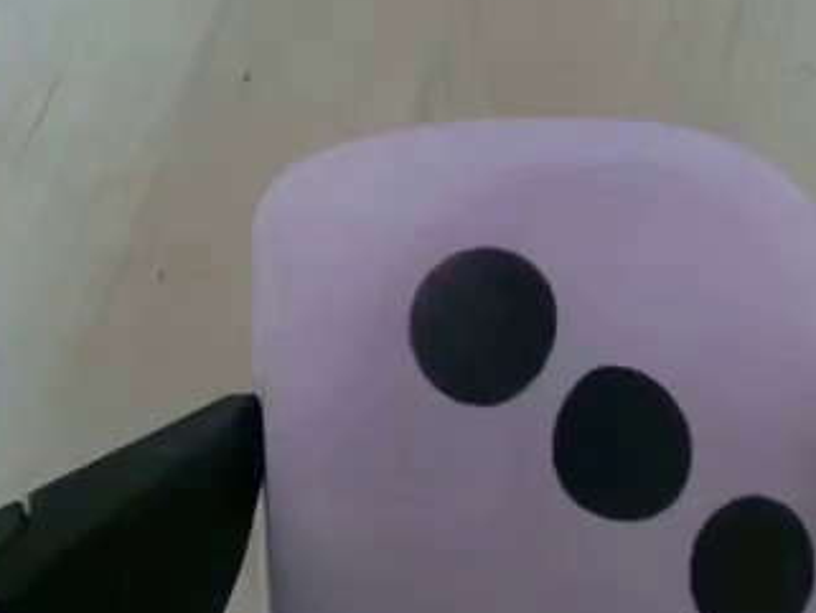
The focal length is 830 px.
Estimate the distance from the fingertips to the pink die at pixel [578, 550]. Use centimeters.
approximately 1.6 centimeters
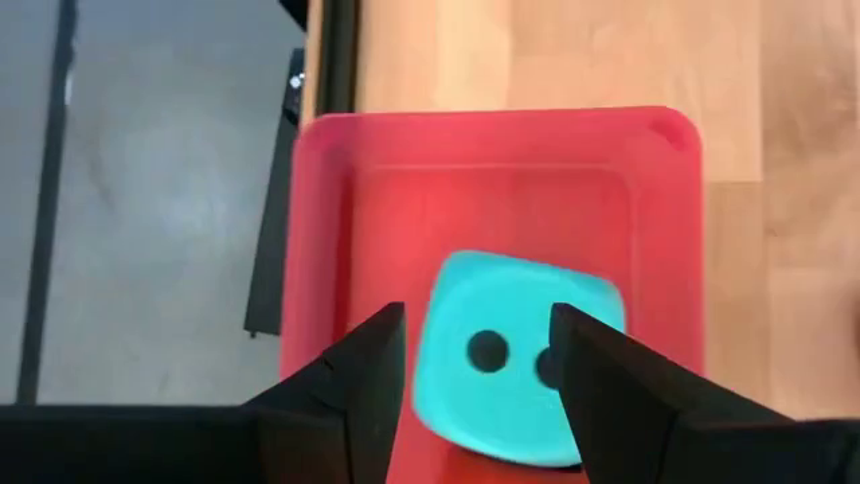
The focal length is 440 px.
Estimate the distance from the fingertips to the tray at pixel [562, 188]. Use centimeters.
approximately 16.6 centimeters
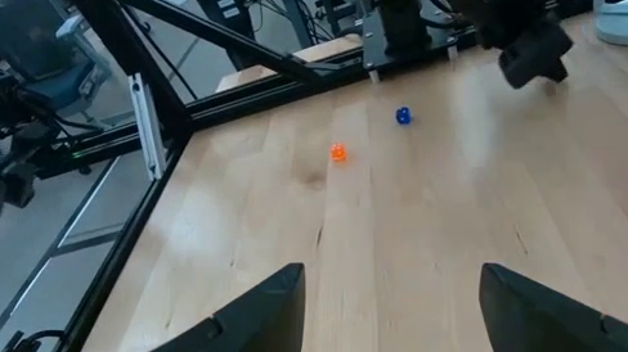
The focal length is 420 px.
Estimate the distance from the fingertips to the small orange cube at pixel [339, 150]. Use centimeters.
approximately 35.9 centimeters
